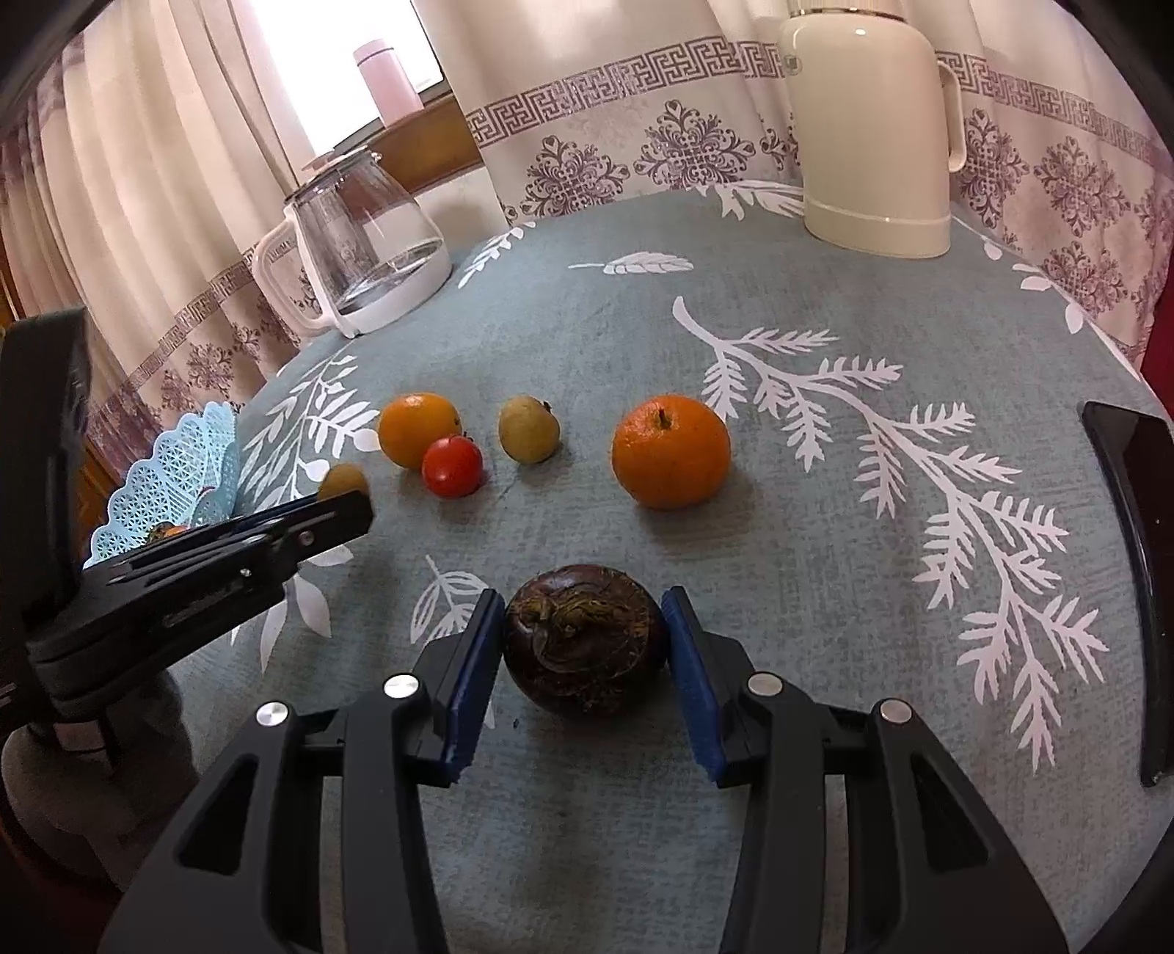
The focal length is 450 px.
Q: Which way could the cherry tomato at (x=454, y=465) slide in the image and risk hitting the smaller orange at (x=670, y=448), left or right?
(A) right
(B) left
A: (A) right
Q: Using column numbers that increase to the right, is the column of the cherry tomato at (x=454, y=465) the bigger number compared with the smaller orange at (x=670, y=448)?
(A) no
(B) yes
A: (A) no
